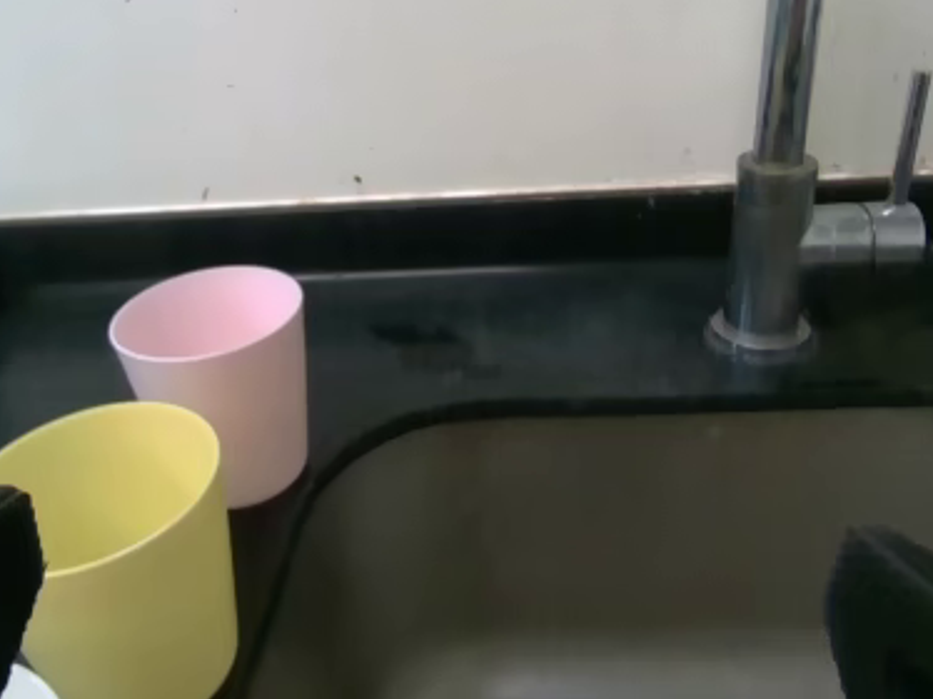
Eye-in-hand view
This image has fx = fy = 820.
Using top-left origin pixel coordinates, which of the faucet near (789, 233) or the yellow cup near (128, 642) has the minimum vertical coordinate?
the faucet
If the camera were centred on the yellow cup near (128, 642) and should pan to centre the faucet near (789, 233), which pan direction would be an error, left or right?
left
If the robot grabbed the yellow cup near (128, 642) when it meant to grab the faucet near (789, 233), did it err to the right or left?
left
